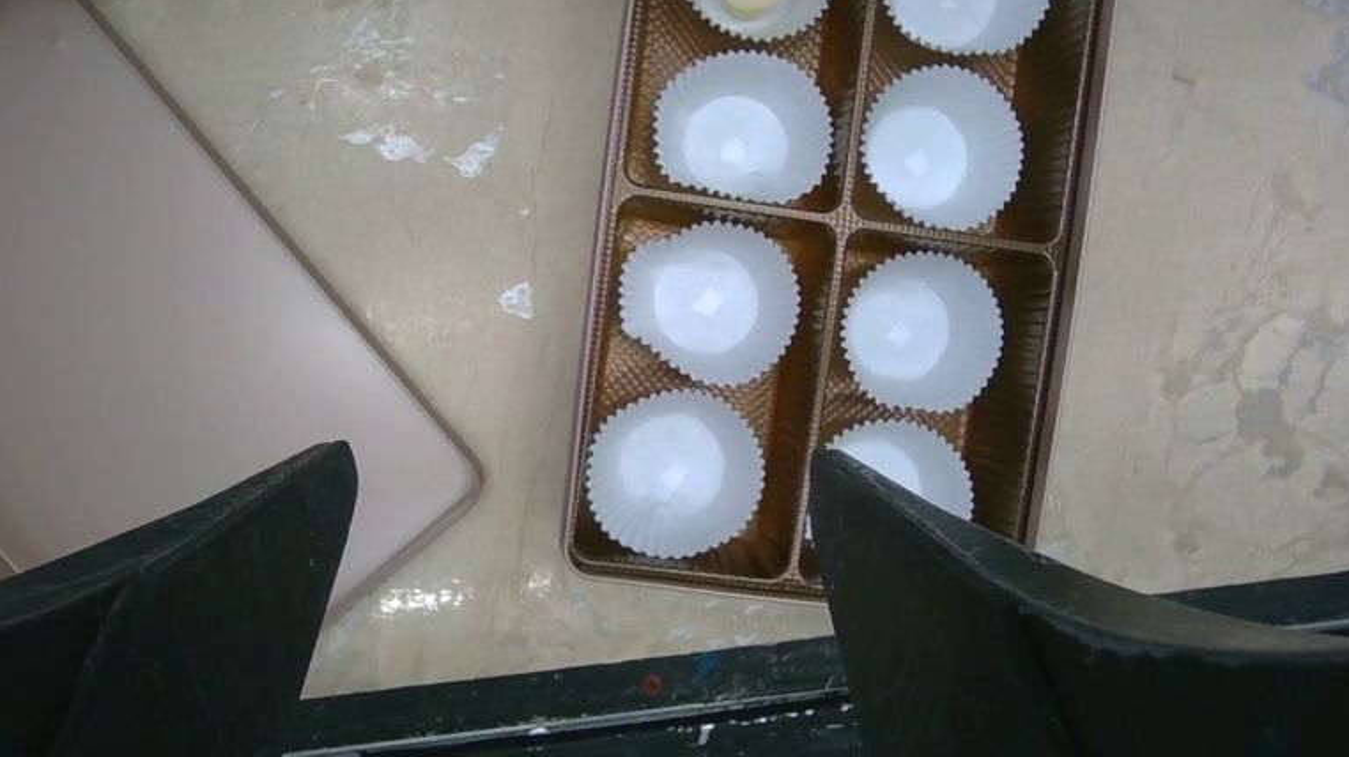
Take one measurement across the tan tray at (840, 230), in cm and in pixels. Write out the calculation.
Actual size ≈ 20.2 cm
Edges: (601, 211), (1074, 269)
Size in the image = sqrt((1074 - 601)^2 + (269 - 211)^2) = 477 px
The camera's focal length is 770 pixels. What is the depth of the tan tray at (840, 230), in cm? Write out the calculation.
Depth = focal length * actual size / size in the image = 770 * 20.2 / 477 = 32.6 cm
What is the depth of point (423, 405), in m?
0.357
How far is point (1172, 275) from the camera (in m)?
0.376
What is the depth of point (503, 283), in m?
0.362
